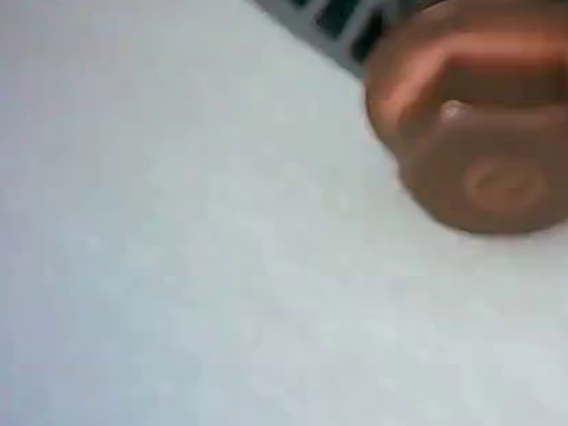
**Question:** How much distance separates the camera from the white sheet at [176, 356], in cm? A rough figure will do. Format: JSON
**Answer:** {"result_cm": 15}

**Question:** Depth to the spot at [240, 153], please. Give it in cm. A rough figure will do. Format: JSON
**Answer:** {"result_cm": 14}

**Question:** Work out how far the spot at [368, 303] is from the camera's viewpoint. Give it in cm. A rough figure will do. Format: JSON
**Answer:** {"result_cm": 16}

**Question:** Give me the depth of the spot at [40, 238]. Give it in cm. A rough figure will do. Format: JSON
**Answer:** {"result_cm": 14}

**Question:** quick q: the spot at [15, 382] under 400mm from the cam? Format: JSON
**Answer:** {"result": true}

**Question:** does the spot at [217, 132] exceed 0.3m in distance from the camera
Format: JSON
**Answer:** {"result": false}

